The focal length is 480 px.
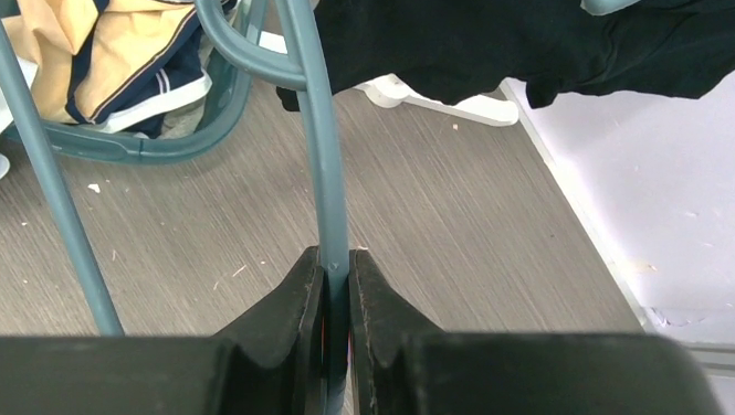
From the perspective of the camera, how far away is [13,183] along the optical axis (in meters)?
0.397

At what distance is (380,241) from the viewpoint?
540 mm

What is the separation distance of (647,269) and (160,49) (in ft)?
2.198

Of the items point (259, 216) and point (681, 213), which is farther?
point (681, 213)

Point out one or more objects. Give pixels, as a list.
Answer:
- black garment [501, 19]
- teal plastic hanger [318, 129]

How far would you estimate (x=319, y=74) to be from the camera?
0.103 m

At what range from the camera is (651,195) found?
24.41 inches

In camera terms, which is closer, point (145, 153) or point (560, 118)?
point (145, 153)

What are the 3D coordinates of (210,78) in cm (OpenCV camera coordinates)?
(-15.3, -12.5, 45.5)

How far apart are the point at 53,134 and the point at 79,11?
0.107 m

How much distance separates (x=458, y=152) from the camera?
0.615 m

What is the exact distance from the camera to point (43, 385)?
31 mm

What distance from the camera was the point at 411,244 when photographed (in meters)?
0.557

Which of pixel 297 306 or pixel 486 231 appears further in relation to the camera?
pixel 486 231

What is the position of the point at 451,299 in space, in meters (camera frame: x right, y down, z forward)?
(0.097, 0.107, 0.564)

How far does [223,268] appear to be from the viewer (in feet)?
1.509

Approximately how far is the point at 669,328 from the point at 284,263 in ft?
1.876

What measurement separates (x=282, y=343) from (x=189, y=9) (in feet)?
1.353
